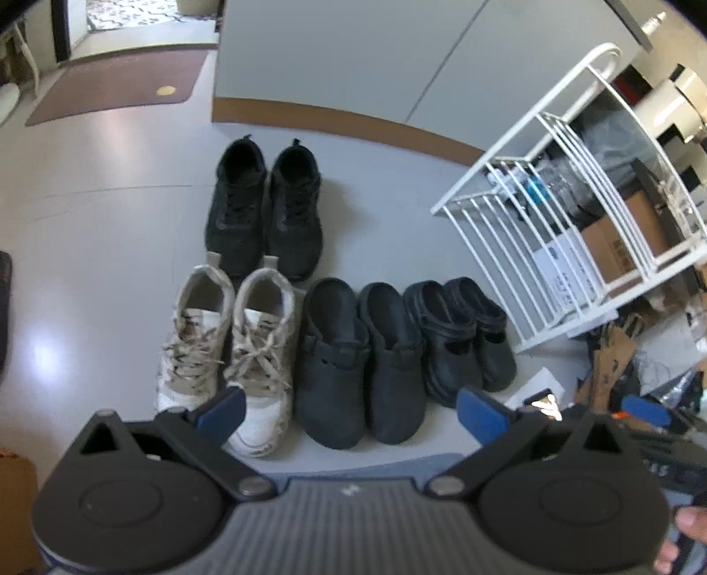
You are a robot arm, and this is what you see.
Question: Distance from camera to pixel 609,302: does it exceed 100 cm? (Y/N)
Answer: N

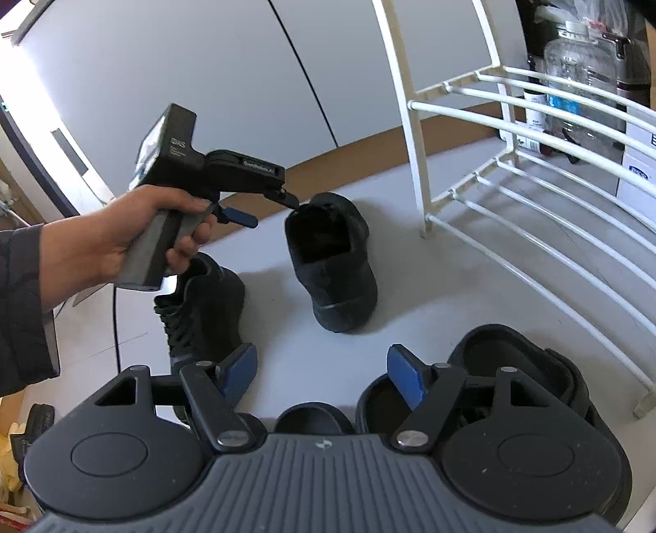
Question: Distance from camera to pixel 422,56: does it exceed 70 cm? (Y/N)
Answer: N

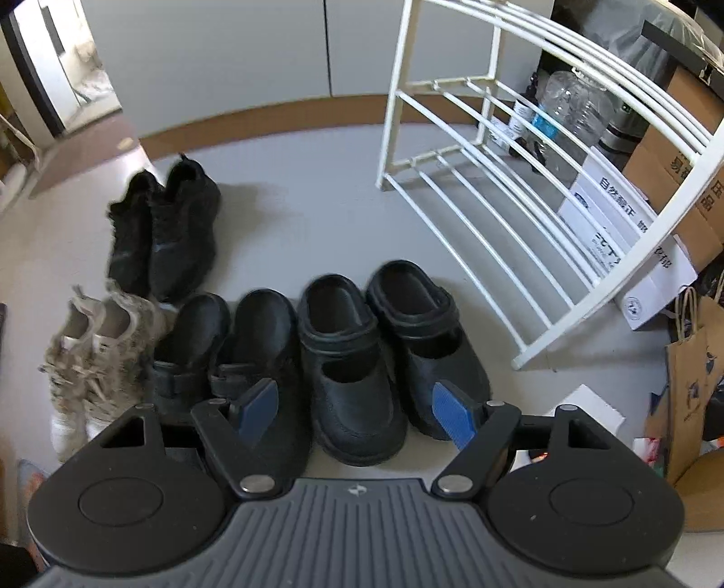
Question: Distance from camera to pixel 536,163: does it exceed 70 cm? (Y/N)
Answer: N

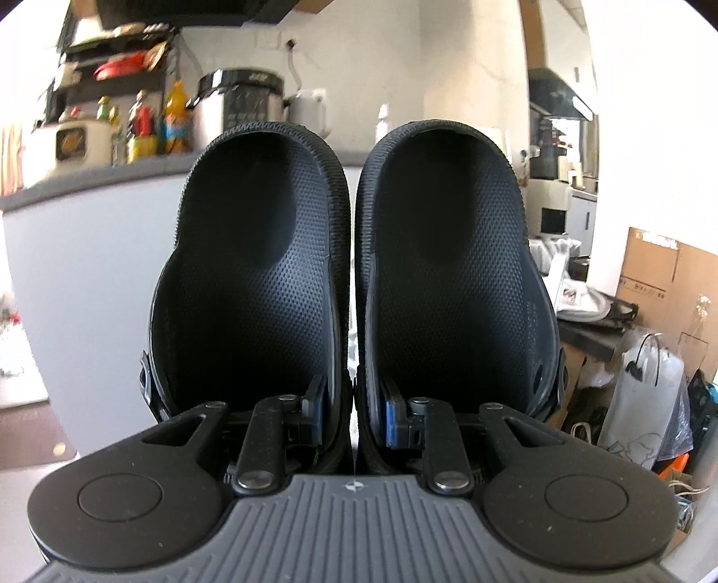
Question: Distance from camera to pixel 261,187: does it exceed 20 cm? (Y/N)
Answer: N

